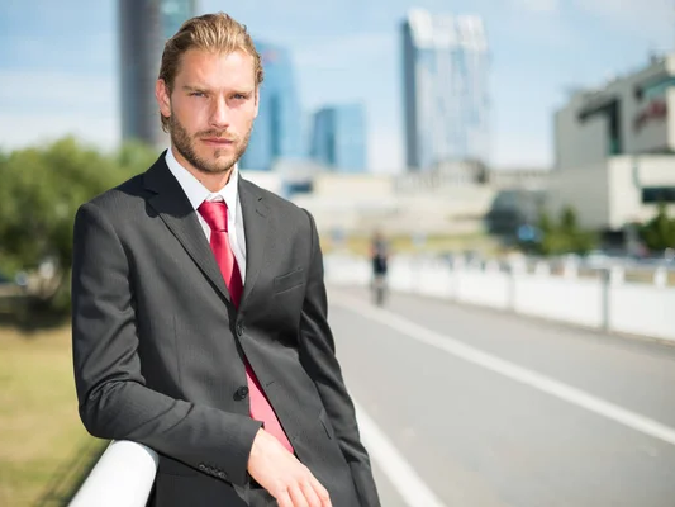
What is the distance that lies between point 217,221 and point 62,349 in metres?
39.9

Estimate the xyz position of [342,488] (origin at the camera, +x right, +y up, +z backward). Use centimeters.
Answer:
(1, -60, -178)

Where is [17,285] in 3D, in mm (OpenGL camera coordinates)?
(-24355, -2454, -52174)

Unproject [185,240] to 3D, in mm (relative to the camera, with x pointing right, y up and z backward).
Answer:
(-359, 31, -1632)

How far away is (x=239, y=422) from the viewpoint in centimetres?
149

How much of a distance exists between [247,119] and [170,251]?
1.26 ft

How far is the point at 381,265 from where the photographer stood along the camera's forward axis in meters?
21.8

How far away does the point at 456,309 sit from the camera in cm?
2129

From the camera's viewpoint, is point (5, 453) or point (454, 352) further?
point (5, 453)

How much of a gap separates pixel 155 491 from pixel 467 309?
2009 cm

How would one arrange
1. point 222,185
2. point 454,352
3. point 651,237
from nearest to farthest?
1. point 222,185
2. point 454,352
3. point 651,237

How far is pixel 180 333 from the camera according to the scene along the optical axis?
1.62 meters

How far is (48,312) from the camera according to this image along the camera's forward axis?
140 feet

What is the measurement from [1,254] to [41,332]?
16.5ft

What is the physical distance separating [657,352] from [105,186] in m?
36.4

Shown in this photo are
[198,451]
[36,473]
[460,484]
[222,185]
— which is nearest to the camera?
[198,451]

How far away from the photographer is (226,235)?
172 cm

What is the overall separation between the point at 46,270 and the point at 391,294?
79.9ft

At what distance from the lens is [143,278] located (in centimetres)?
159

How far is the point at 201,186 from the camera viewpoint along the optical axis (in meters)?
1.74

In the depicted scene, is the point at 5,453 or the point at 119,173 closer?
the point at 5,453

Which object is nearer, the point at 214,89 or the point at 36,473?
the point at 214,89

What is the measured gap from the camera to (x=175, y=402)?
1505 millimetres
